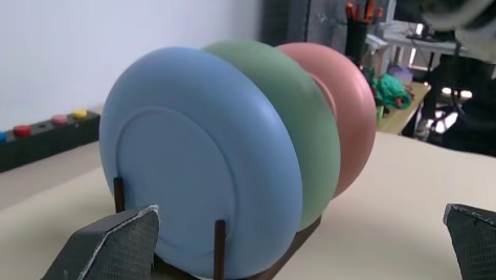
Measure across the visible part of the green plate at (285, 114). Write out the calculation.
Real size ≈ 13.2 cm
Edges: (246, 41), (331, 199)
Size in the image = √((331 − 246)² + (199 − 41)²) = 179 px
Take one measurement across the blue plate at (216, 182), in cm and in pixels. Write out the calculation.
Real size ≈ 16.0 cm
Edges: (131, 66), (274, 260)
Size in the image = √((274 − 131)² + (260 − 66)²) = 241 px
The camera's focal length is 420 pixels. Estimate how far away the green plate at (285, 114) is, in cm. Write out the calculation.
Distance = focal length × real size ÷ size in the image = 420 × 13.2 ÷ 179 = 31.0 cm
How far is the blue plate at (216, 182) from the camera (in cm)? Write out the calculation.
Distance = focal length × real size ÷ size in the image = 420 × 16.0 ÷ 241 = 27.9 cm
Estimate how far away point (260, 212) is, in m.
0.259
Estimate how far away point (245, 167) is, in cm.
25.0
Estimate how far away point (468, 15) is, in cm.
28.1
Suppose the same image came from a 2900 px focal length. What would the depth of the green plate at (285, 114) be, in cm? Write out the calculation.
Distance = focal length × real size ÷ size in the image = 2900 × 13.2 ÷ 179 = 213.9 cm
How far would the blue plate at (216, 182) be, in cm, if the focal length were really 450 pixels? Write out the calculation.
Distance = focal length × real size ÷ size in the image = 450 × 16.0 ÷ 241 = 29.9 cm
